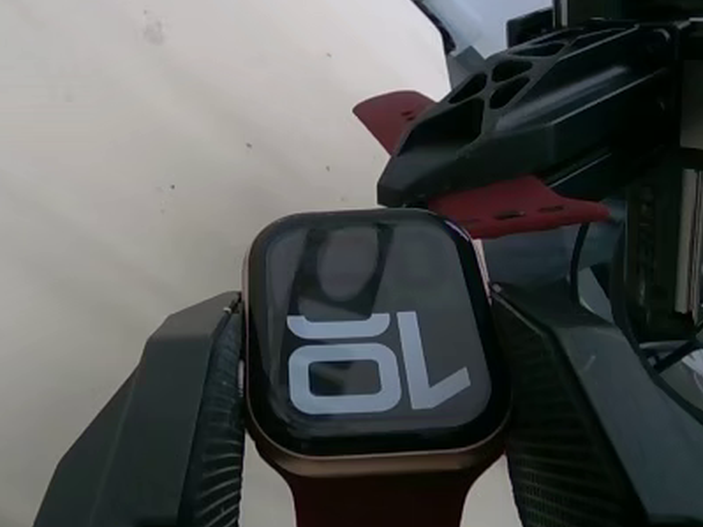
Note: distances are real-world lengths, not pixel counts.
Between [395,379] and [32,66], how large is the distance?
18.2cm

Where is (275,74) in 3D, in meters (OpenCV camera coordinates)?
(-0.040, -0.097, 0.349)

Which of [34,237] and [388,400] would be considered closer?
[388,400]

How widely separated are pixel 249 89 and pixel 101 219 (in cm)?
14.1

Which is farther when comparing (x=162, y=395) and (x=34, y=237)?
(x=34, y=237)

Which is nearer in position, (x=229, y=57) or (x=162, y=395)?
(x=162, y=395)

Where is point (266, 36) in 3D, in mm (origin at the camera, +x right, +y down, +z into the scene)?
(-47, -124, 370)

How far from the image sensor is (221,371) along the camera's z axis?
0.083 metres

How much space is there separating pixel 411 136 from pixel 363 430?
7.1 cm

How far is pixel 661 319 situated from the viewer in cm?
17.9

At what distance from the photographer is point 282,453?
3.30 inches

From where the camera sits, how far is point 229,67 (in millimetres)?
315

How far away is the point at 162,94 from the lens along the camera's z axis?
0.852ft

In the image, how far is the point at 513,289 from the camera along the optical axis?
3.90 inches

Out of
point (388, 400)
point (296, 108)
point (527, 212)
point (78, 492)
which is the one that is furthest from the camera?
point (296, 108)

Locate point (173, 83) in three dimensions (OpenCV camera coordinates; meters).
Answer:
(-0.072, -0.072, 0.269)

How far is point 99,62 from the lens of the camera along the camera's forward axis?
24.0cm

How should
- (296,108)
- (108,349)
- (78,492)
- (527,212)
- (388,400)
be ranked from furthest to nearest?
(296,108)
(108,349)
(527,212)
(388,400)
(78,492)

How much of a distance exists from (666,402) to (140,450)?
50 mm

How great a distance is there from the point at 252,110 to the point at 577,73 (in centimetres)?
19.3

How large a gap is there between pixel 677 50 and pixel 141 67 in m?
0.191

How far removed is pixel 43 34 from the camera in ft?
0.740

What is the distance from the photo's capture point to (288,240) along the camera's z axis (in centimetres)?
10.4
